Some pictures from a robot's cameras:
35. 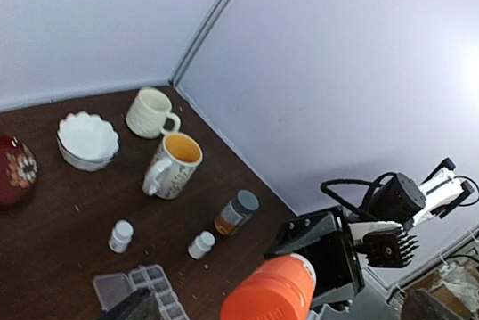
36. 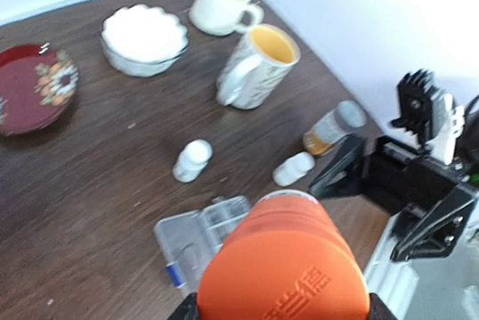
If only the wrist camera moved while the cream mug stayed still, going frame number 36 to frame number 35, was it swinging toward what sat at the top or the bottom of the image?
the top
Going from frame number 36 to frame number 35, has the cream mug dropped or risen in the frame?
dropped
